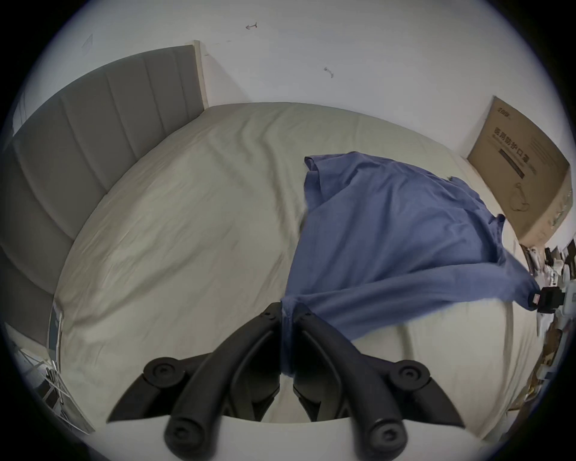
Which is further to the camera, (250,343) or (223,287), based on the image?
(223,287)

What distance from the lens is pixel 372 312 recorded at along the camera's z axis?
0.136 metres

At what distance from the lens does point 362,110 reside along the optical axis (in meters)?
0.603

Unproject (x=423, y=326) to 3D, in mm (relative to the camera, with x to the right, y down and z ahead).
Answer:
(164, 116, 143)

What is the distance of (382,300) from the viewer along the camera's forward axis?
0.459 ft

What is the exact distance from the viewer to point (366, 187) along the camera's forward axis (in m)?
0.227

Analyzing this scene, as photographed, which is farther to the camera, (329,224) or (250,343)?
(329,224)

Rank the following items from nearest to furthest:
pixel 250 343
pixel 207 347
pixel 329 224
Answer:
pixel 250 343, pixel 207 347, pixel 329 224

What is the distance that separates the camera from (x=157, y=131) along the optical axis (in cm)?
41.0

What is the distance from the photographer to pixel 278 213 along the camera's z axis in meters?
0.233

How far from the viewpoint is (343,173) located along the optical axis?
0.250 m

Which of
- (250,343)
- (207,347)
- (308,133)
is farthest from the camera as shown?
(308,133)

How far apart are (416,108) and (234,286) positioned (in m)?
0.973

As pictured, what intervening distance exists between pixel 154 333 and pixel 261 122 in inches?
21.67

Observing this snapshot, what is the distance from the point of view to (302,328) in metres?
0.075

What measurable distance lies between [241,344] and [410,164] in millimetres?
506

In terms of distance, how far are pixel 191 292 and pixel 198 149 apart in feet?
1.139

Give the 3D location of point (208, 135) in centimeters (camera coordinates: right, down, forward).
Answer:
(-22.8, -27.4, 40.2)

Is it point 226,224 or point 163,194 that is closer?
point 226,224

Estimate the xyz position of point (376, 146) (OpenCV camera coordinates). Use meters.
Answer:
(0.242, -0.233, 0.388)

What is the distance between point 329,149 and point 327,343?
376mm

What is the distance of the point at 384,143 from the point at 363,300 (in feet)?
1.560

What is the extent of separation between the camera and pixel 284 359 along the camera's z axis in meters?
0.084
